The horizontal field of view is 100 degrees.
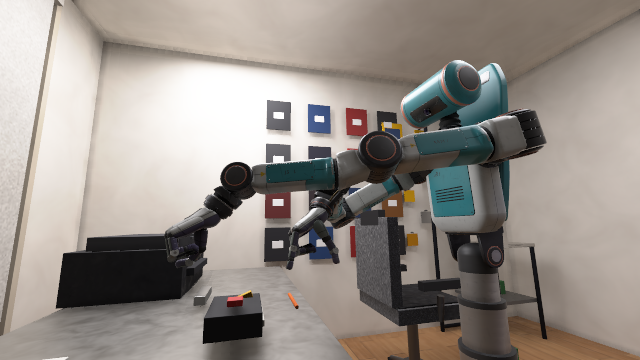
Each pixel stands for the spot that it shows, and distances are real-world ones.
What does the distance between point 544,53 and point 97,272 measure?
12.139 ft

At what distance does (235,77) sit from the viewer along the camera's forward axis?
255.2 centimetres

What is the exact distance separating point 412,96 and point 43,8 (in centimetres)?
209.9

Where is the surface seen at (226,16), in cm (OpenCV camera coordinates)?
(-71.7, -125.4, 205.9)

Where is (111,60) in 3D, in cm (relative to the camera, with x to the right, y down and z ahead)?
(-178.5, -102.3, 229.8)

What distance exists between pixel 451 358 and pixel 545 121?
94.78 inches

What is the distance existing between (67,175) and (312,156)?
185.3cm

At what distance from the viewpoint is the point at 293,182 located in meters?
0.57

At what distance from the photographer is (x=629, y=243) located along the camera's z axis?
6.814 ft

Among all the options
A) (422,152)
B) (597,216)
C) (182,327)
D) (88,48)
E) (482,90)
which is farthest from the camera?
(597,216)

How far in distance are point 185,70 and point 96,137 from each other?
917mm

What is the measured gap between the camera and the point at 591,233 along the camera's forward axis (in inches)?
90.87

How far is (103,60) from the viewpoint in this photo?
2.28 m

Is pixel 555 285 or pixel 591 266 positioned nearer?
pixel 591 266

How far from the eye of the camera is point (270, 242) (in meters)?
2.35

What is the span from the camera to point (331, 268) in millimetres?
2487

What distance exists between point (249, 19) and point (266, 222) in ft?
5.46

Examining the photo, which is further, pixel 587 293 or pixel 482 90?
pixel 587 293

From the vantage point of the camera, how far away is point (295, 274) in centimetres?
239.6

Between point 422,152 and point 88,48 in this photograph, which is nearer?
point 422,152

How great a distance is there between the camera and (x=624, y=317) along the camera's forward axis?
2093mm

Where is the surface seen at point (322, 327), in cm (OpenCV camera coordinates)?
(0.6, 38.0, 69.2)

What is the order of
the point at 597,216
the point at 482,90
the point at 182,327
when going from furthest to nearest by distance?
the point at 597,216 > the point at 482,90 > the point at 182,327
